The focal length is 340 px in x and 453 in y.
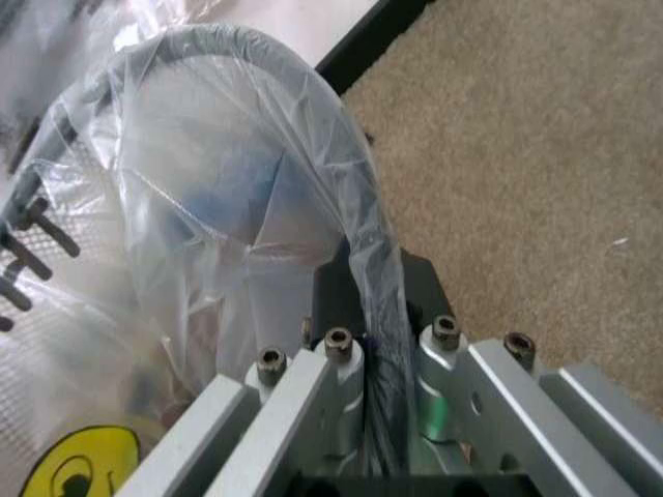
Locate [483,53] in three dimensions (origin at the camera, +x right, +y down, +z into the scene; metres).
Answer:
(0.174, -0.167, 0.375)

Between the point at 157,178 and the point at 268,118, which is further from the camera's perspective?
the point at 157,178

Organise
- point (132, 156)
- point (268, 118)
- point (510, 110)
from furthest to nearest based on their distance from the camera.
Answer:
1. point (510, 110)
2. point (132, 156)
3. point (268, 118)

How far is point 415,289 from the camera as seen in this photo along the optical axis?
0.107 meters

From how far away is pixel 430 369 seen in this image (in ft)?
0.297

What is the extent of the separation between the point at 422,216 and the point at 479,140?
8.4cm

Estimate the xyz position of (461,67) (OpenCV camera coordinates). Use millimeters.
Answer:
(153, -158, 384)

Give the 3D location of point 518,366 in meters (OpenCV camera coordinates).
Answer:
(0.043, 0.019, 0.075)

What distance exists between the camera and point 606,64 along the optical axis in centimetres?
30.9

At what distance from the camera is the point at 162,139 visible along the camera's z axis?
0.161 m

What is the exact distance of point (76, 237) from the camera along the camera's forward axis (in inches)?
7.16

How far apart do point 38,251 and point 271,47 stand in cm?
15.8

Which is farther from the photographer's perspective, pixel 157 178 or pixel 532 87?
pixel 532 87

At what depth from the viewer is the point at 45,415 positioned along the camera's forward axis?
0.174 m

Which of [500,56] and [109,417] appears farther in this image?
[500,56]

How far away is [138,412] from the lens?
19.3 centimetres

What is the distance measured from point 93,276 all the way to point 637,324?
37.1 cm

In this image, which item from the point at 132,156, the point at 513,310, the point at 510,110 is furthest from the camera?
the point at 510,110

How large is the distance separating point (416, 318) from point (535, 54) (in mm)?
352

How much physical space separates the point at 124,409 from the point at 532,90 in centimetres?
40.2

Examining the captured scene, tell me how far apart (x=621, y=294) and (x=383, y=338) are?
267 mm

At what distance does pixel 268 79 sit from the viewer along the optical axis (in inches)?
4.89

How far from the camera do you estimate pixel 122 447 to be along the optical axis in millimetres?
185
